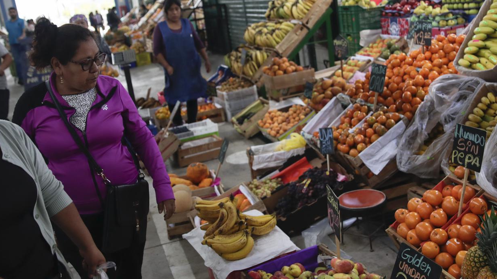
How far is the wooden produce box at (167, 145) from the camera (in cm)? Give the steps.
Edges: (159, 136), (167, 160)
Actual size ≈ 28.3 cm
Apparent size = √((167 − 159)² + (160 − 136)²) = 25 px
Focal length ≈ 470 px
Depth = focal length × actual size ÷ apparent size = 470 × 28.3 ÷ 25 = 532.0 cm
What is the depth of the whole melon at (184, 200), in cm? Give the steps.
Edges: (182, 190), (182, 212)
Actual size ≈ 18.0 cm
Apparent size = 212 − 190 = 22 px
Depth = focal length × actual size ÷ apparent size = 470 × 18.0 ÷ 22 = 384.5 cm
